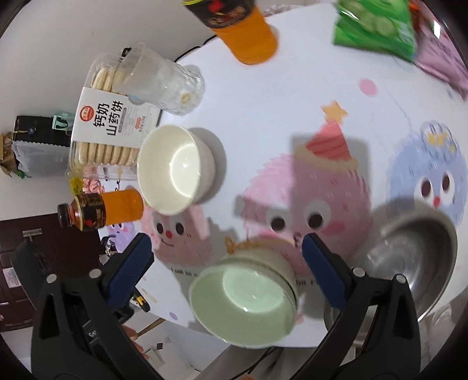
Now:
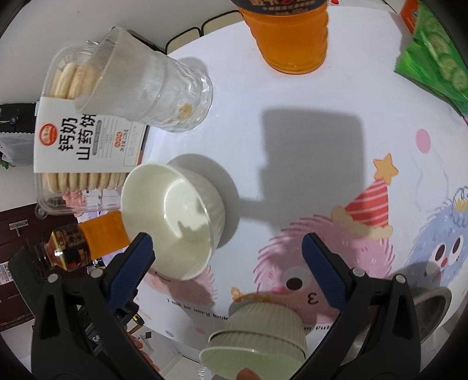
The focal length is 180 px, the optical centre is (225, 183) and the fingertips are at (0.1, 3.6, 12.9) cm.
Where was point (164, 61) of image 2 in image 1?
[170, 64]
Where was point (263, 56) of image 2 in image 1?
[236, 56]
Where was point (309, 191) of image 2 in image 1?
[274, 137]
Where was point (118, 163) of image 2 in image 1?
[137, 141]
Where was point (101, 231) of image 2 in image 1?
[117, 201]
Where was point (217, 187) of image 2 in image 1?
[210, 147]
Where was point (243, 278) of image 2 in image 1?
[233, 225]
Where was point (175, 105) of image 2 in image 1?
[178, 92]
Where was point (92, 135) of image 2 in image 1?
[119, 118]
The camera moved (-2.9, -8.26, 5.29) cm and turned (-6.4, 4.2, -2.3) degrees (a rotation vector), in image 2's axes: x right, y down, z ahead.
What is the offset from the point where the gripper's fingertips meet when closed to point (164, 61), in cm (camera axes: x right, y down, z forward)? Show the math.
Match in image 1: (170, 64)
Lens distortion: too large to triangulate
Depth by eye ≈ 11.5 cm
Right of the camera ≈ -5.0 cm
Down from the camera ≈ -9.8 cm
From the fingertips = (right, down, depth) - fingertips = (-5.0, -9.8, 11.5) - (0.1, 3.6, 12.9) = (-5.1, -13.4, -1.4) cm
Between the fingers? no
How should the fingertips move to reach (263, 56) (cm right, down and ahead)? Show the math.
Match in image 1: (236, 56)
Lens distortion: too large to triangulate
Depth by eye ≈ 14.0 cm
Right of the camera ≈ 3.6 cm
Down from the camera ≈ -12.3 cm
From the fingertips = (right, down, depth) - fingertips = (3.6, -12.3, 14.0) - (0.1, 3.6, 12.9) = (3.5, -15.9, 1.1) cm
Between the fingers? no
